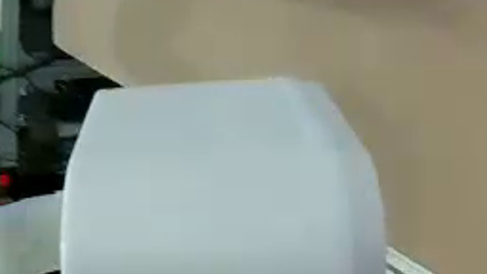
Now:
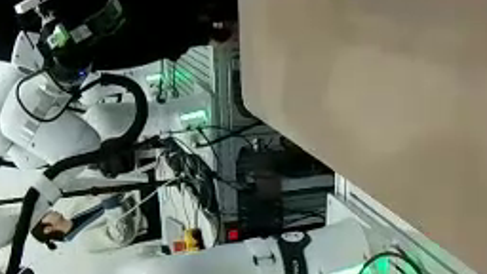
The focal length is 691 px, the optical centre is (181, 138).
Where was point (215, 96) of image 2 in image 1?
[0, 32]
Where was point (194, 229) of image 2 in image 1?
out of view
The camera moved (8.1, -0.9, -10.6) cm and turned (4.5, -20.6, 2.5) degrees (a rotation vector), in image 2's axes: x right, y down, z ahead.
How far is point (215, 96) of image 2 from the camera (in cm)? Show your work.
In image 1: (0, 32)
Lens distortion: too large to triangulate
Depth ≈ 211.1 cm
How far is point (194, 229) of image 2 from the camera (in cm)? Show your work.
In image 1: out of view, so can't triangulate
Depth ≈ 239.2 cm
